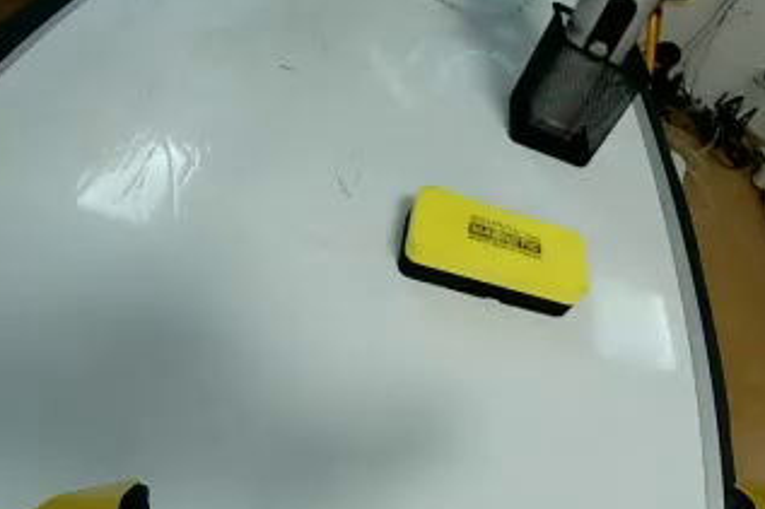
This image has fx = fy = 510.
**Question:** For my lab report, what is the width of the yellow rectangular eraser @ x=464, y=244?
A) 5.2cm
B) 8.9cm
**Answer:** A

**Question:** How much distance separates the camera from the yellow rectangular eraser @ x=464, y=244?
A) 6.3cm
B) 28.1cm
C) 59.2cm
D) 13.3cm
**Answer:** B

